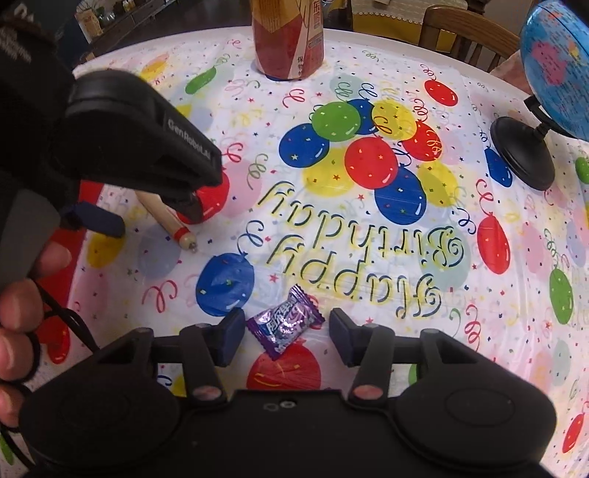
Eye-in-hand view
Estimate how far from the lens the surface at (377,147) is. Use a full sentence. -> Along the camera's viewing axis, the surface at (377,147) is 207 millimeters out.
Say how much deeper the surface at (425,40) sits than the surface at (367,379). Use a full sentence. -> The front-to-back separation from the surface at (367,379) back to the surface at (425,40) is 370 millimeters.
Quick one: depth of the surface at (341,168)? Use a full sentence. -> Relative to the camera, the surface at (341,168) sits at a depth of 200 millimeters.
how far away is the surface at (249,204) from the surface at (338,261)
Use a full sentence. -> The straight-line distance between the surface at (338,261) and the surface at (249,204) is 75 millimeters.
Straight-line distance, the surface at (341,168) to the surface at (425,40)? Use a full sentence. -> The 3D distance between the surface at (341,168) and the surface at (425,40) comes to 552 millimeters.
